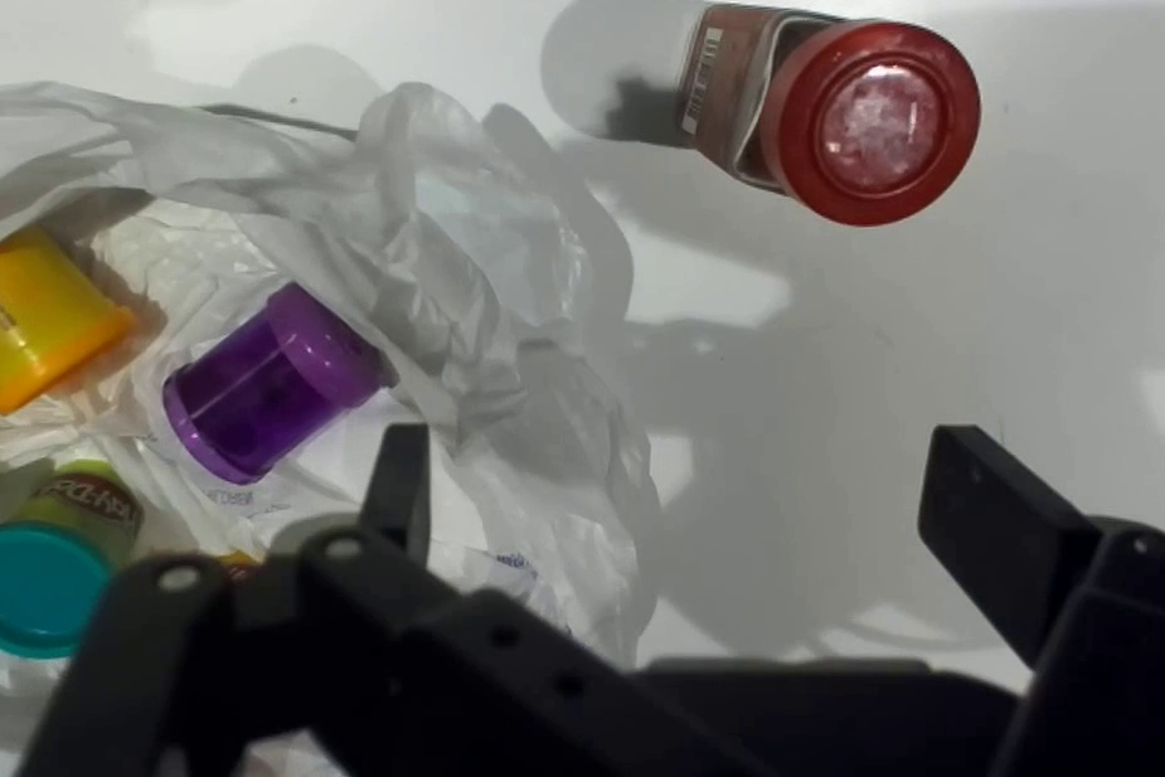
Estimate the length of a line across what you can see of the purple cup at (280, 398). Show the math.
True size ≈ 4.2 cm
Endpoints: (229, 334), (311, 437)
Size in the image = sqrt((311 - 229)^2 + (437 - 334)^2) = 132 px
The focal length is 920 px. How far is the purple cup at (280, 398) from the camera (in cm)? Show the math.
Distance from the camera = focal length * true size / size in the image = 920 * 4.2 / 132 = 29.3 cm
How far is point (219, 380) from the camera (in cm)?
29.4
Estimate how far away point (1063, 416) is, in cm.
34.8
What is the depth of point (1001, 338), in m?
0.335
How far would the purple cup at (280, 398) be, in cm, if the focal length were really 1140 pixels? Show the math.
Distance from the camera = focal length * true size / size in the image = 1140 * 4.2 / 132 = 36.3 cm
